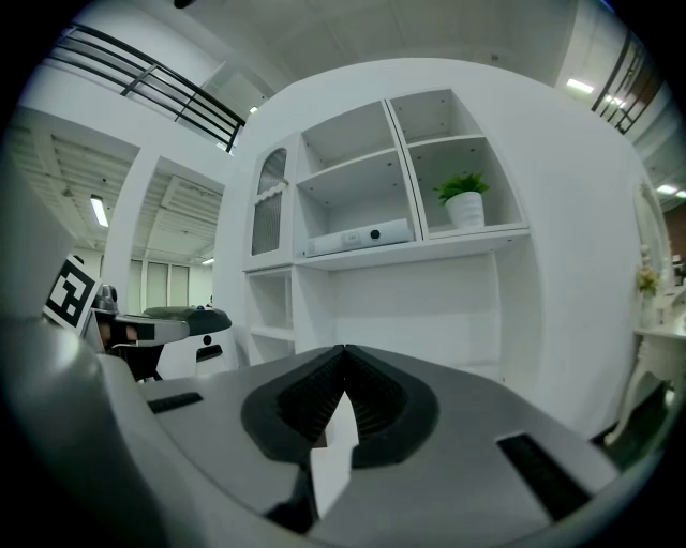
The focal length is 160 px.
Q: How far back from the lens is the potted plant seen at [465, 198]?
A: around 34.8 centimetres
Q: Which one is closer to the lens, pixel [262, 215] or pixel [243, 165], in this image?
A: pixel [262, 215]
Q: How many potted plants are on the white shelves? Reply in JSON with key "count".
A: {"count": 1}
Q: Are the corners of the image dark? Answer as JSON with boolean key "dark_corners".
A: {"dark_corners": true}
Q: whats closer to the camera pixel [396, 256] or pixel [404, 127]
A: pixel [396, 256]
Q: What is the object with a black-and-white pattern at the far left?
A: a square fiducial marker
